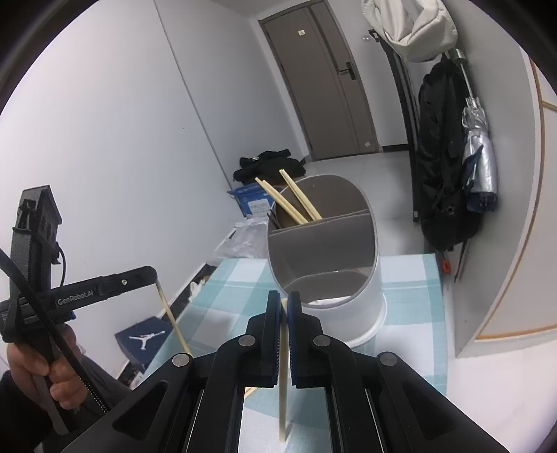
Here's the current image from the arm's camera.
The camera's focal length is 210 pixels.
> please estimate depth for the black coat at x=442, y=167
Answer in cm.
34.9 centimetres
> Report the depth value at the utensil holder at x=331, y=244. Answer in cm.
22.2 centimetres
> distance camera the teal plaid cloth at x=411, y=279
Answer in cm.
27.9 centimetres
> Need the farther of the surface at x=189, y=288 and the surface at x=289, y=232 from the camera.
the surface at x=189, y=288
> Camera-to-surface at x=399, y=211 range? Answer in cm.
114.6 centimetres
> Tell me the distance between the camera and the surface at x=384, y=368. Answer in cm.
6.4 centimetres
